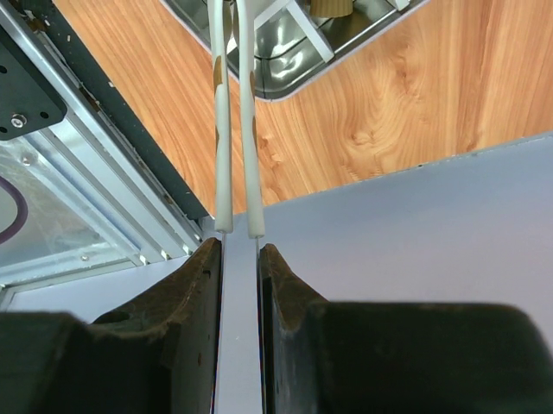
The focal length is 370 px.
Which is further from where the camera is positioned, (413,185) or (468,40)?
(413,185)

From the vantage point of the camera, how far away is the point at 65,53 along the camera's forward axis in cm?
26.3

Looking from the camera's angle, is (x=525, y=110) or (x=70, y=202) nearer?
(x=525, y=110)

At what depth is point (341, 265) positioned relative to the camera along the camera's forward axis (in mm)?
371

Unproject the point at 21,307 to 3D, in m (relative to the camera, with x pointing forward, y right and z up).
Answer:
(0.474, -0.343, -0.135)

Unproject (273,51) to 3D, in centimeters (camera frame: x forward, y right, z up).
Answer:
(21.1, -0.2, 8.9)

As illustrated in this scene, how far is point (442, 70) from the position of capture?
0.280 metres

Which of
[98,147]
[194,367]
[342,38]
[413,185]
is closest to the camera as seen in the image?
[194,367]

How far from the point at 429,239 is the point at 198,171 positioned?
0.227 metres

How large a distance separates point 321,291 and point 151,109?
0.740ft

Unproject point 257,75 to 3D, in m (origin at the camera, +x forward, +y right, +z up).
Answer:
(0.219, -0.011, 0.078)

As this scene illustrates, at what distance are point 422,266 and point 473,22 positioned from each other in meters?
0.201

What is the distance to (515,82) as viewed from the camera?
29.2 centimetres

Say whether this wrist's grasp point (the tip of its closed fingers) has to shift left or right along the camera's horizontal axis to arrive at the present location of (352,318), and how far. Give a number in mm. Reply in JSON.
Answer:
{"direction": "right", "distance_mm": 22}

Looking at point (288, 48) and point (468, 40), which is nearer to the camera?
point (288, 48)

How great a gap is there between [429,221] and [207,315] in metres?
0.317

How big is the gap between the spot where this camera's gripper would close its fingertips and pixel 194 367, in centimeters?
6.8

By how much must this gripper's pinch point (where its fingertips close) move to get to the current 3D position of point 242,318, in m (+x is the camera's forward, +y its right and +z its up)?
(0.221, -0.020, -0.095)

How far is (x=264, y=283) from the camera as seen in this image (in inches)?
3.89

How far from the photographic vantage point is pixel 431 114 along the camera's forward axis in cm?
31.0

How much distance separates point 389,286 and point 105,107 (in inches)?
11.60

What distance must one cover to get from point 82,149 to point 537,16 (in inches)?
13.97

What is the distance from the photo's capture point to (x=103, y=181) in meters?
0.341

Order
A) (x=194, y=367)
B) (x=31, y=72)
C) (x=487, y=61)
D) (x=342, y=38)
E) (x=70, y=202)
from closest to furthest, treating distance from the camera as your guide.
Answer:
(x=194, y=367), (x=342, y=38), (x=31, y=72), (x=487, y=61), (x=70, y=202)

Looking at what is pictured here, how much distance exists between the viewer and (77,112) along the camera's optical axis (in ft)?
0.938

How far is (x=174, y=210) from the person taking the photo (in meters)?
0.392

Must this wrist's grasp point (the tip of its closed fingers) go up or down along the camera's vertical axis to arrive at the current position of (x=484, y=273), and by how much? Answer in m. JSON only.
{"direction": "down", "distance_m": 0.040}
